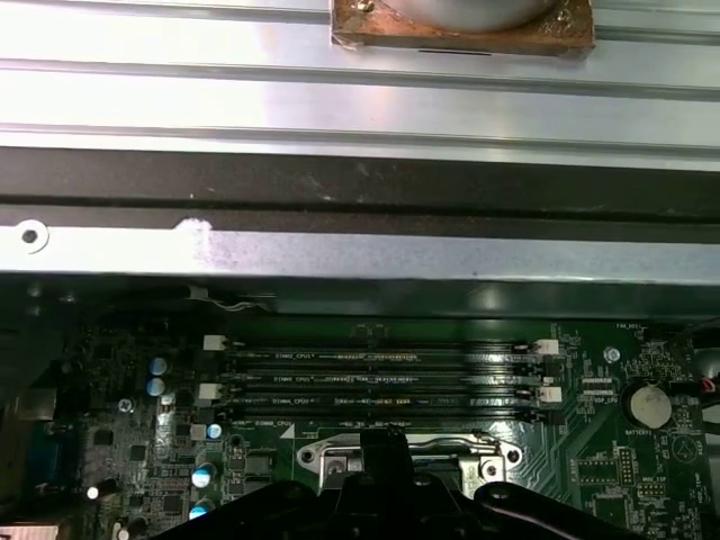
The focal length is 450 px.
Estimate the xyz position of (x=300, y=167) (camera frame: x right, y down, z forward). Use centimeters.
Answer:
(-0.8, -1.6, 6.6)

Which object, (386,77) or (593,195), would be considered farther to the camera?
(386,77)

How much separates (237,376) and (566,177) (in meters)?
0.169

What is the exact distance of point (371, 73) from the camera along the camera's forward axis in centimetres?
26.1

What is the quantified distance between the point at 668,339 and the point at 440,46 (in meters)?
0.204

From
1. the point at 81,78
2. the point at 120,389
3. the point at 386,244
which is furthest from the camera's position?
the point at 81,78

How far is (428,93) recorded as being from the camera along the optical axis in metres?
0.261

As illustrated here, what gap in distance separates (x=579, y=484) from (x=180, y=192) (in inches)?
8.63

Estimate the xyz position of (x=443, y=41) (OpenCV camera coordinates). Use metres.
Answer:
(0.051, -0.138, 0.262)

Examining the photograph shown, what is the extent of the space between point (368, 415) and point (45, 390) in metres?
0.133

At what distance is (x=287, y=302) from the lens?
19.8 centimetres

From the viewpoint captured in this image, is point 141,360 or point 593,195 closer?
point 593,195

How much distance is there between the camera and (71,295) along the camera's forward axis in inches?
5.90

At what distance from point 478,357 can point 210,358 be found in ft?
0.398

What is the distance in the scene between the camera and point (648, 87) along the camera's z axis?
0.878 ft

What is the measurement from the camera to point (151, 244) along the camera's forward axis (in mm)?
64

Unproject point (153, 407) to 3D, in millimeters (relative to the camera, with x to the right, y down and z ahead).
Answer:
(-92, 60, 200)

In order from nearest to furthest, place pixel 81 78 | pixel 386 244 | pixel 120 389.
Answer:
pixel 386 244, pixel 120 389, pixel 81 78

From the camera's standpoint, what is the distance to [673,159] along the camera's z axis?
0.257 m

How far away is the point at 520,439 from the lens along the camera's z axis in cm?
20.7

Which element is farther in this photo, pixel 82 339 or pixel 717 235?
pixel 82 339

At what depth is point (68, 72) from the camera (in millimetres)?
251

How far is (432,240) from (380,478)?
74mm
